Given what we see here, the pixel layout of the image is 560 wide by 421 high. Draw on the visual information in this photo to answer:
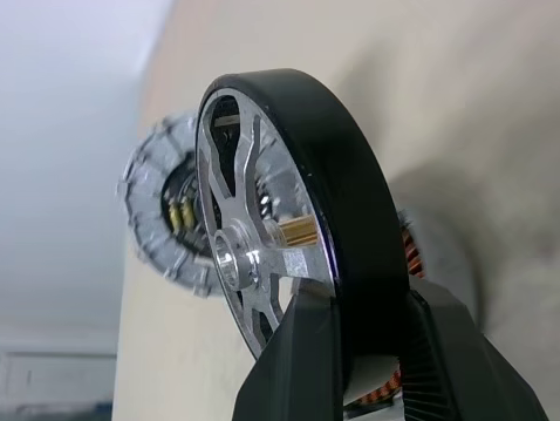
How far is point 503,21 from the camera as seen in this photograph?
0.588ft

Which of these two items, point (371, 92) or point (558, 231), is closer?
point (558, 231)

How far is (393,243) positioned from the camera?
0.081m

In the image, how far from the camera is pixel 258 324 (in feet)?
0.478

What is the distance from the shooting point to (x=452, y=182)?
0.615 feet

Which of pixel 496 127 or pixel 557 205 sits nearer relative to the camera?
pixel 557 205

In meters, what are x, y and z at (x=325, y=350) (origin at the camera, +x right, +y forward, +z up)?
(0.007, 0.067, -0.021)

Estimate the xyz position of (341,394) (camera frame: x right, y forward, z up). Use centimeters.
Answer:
(0.9, 6.2, -2.5)

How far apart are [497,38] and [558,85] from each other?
0.125ft

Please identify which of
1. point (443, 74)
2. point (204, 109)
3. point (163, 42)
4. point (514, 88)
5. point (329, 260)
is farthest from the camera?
point (163, 42)

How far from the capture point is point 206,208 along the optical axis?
0.520 ft

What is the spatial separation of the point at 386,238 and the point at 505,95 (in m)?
0.123

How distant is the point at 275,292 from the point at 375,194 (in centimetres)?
5.6

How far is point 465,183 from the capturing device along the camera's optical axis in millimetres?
181

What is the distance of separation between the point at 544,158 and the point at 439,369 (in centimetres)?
11.8

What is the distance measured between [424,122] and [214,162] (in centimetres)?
11.2

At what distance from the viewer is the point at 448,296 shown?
0.254 feet

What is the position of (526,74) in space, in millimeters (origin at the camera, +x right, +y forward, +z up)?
(90, 165, 50)

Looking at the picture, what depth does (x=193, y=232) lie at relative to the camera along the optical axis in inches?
9.26

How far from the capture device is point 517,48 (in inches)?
6.74

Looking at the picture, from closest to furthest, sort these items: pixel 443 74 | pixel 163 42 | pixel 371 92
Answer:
pixel 443 74
pixel 371 92
pixel 163 42

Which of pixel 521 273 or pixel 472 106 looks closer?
pixel 521 273

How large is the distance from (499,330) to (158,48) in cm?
77.6
